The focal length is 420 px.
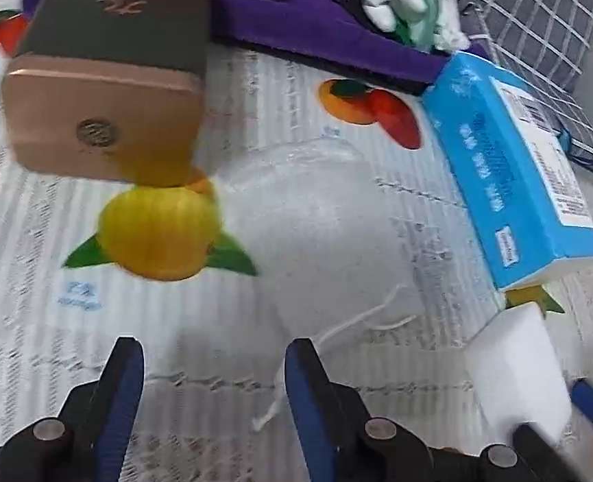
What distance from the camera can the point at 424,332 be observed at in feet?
0.690

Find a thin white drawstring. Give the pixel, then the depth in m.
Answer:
(349, 321), 0.194 m

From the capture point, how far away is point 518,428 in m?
0.180

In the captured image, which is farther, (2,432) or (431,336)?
(431,336)

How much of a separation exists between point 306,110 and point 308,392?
0.194 metres

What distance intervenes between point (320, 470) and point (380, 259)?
15.1cm

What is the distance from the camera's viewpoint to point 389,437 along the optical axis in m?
0.077

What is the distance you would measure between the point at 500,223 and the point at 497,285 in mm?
38

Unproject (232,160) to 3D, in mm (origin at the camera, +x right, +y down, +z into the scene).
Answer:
(-32, -41, 209)

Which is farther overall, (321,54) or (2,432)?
(321,54)

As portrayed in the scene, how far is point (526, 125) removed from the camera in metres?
0.251

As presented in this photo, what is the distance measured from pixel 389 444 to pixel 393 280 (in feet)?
0.480

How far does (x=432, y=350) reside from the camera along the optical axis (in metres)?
0.207

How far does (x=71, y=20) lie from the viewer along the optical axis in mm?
132

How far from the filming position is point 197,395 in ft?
0.497

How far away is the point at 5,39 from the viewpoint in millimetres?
186

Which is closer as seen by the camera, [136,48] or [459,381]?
[136,48]

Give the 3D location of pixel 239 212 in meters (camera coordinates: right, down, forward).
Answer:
(-0.027, -0.014, 0.197)

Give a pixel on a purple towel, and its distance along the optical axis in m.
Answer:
[290, 14], 0.236 m
